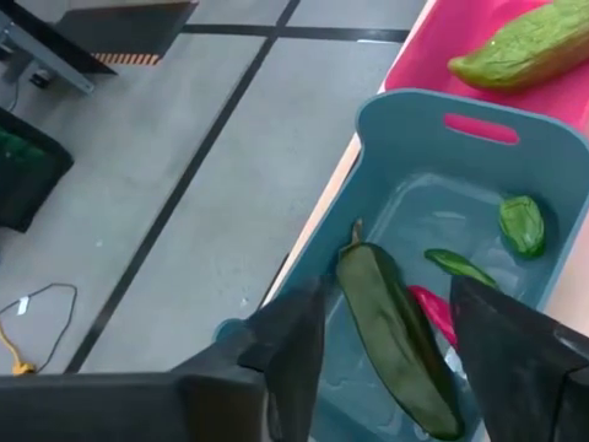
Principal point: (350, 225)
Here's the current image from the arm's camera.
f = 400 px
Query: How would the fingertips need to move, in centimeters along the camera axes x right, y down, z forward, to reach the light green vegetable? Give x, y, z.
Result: 11.7, -14.3, 16.0
